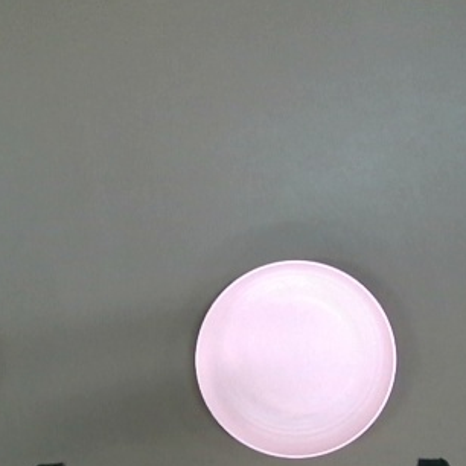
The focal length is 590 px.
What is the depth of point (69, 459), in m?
0.610
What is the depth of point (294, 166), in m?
0.589
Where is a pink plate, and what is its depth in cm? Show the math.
Pixel: (297, 354)
Edges: (225, 429), (365, 289)
Span in the image = sqrt((365 - 225)^2 + (429 - 289)^2) = 198 px
Physical span: about 19.6 cm
Depth = focal length * physical span / span in the image = 590 * 19.6 / 198 = 58.4 cm
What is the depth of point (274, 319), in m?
0.591
